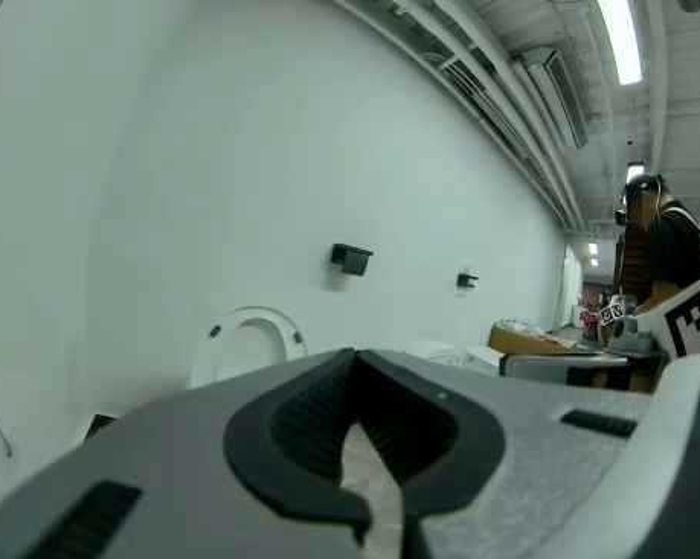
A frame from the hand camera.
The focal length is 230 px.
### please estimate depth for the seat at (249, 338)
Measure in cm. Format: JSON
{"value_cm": 70.4}

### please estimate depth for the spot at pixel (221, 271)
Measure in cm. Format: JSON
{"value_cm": 88.9}

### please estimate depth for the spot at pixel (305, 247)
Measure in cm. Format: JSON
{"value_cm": 106.1}

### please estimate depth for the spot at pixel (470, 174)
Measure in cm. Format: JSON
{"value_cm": 165.9}

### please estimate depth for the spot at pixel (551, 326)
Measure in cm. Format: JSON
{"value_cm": 419.8}

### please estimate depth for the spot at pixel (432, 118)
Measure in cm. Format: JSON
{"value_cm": 133.4}

